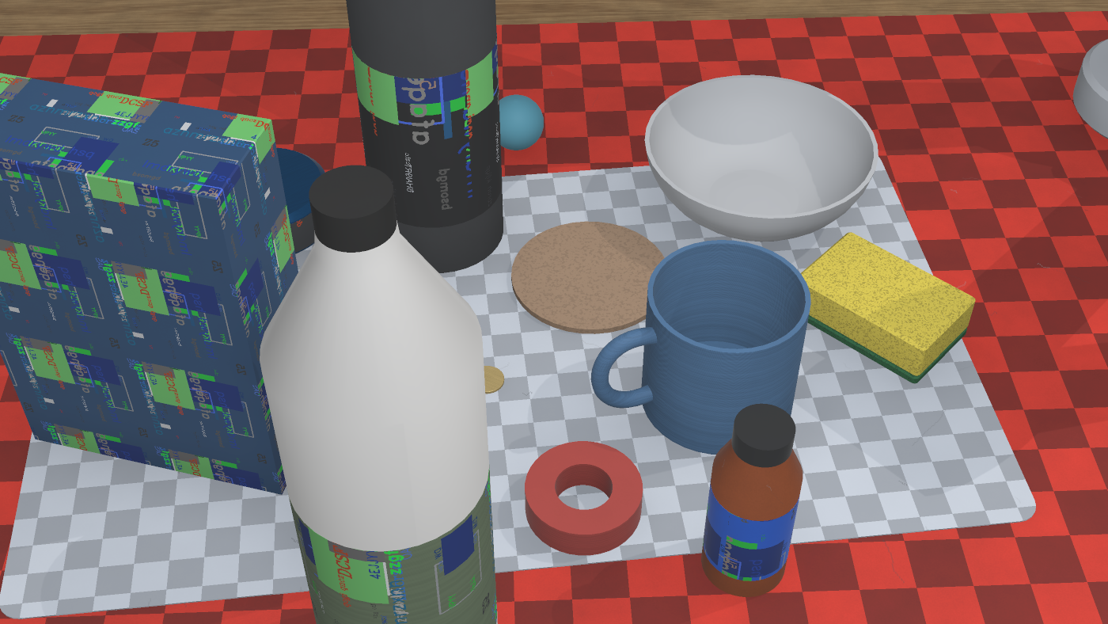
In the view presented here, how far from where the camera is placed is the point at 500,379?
0.852 m

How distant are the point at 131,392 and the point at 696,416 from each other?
1.027ft

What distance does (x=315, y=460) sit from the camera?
21.40 inches

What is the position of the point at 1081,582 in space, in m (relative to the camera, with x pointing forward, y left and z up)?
(0.750, -0.283, -0.145)

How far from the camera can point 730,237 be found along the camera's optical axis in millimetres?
926

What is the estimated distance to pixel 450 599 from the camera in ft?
2.026

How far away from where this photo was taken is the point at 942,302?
85.6cm

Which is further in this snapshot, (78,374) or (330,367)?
(78,374)

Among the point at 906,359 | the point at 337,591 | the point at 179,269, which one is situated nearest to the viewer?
the point at 337,591

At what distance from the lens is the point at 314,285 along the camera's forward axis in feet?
1.684

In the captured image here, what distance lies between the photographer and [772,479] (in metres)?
0.683

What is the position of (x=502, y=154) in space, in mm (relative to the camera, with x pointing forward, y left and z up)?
(1013, 38, 114)

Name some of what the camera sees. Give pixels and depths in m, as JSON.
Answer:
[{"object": "ball", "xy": [519, 122], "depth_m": 0.988}]

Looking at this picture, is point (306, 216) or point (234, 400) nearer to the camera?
point (234, 400)

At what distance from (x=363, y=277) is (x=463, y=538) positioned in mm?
145

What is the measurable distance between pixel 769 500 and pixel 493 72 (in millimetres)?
320

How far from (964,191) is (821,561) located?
34.5cm

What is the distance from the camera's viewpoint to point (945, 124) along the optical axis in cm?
103.8
